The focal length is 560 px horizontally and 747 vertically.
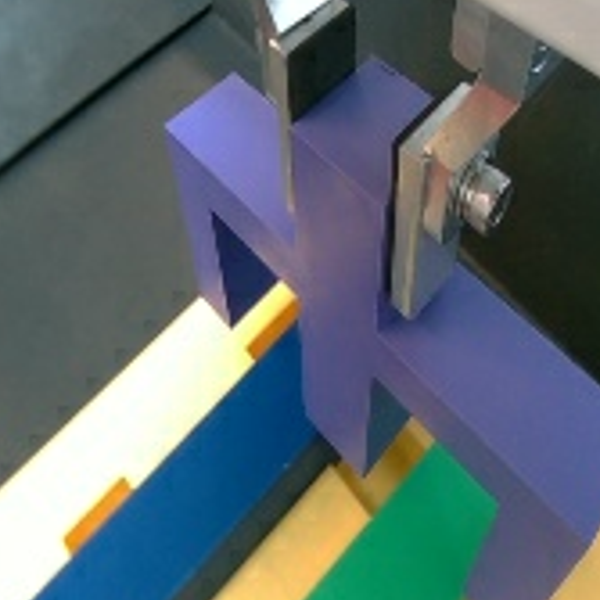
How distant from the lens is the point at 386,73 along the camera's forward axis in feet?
0.468

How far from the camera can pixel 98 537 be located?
212mm

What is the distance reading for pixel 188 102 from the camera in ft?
1.453

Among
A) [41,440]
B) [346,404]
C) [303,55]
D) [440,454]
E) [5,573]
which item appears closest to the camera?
[303,55]

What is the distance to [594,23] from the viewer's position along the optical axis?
0.069m

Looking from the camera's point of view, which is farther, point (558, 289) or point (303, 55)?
point (558, 289)

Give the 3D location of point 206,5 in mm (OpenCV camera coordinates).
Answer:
(-77, -184, 484)

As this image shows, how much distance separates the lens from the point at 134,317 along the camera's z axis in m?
0.359

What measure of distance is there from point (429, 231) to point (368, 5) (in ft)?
0.854

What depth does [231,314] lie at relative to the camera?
22.9 centimetres

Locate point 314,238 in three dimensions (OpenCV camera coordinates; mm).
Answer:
(4, -12, 147)

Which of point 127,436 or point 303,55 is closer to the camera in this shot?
point 303,55

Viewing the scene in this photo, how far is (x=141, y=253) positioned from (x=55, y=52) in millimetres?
156

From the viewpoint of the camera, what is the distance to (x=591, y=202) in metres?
0.269

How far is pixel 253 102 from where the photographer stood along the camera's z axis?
0.634 ft

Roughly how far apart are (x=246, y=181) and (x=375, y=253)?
60mm

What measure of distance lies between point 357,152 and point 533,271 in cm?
21.5

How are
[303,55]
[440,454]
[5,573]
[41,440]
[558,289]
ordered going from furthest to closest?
1. [41,440]
2. [558,289]
3. [5,573]
4. [440,454]
5. [303,55]

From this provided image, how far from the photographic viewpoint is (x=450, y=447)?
0.468 feet

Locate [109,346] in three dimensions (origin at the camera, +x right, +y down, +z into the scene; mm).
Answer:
(-117, 22, 352)

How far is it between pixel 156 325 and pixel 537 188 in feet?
0.755

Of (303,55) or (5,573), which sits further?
(5,573)

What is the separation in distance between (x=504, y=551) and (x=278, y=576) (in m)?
0.105
